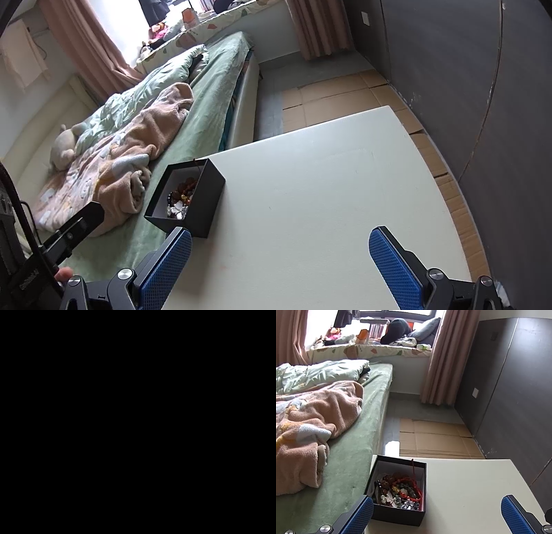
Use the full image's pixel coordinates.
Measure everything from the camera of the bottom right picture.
Between the dark wardrobe located at (x=547, y=390) and the bed located at (x=356, y=452), what's the distance? Use a full sentence.
Answer: A string stretched from the dark wardrobe located at (x=547, y=390) to the bed located at (x=356, y=452) would measure 92.5cm.
When you look at this photo, can you tell me which of the two, the spot at pixel (x=463, y=357) or the bed located at (x=356, y=452), is positioned farther away from the camera that took it? Use a full sentence.
Answer: Of the spot at pixel (x=463, y=357) and the bed located at (x=356, y=452), the one farther from the camera is the spot at pixel (x=463, y=357).
How far is it from the spot at pixel (x=422, y=366) over to the white table located at (x=459, y=526)? Use a full sentence.
Answer: The spot at pixel (x=422, y=366) and the white table located at (x=459, y=526) sit about 168.3cm from each other.
What distance separates the spot at pixel (x=533, y=384) from the small black box located at (x=398, y=489)? Use a full sentence.
Answer: From the spot at pixel (x=533, y=384) to the small black box located at (x=398, y=489) it is 92.4cm.
